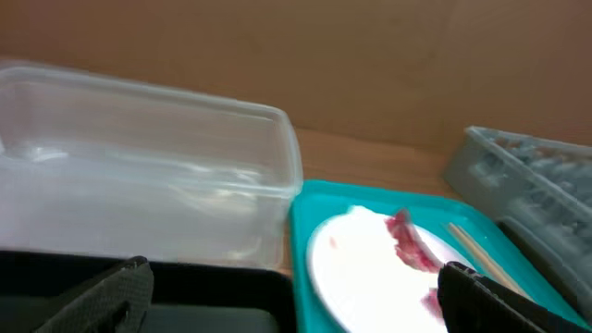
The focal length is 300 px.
Calculate the end-effector-frame translation, excluding approach, that aligns the gripper with the round white plate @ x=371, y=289. (Unit: centimeters) Use signs: + is left and up. -> (-7.4, -16.7)
how far ahead along the gripper direction is the round white plate
(Unit: centimeters) -> 14.2
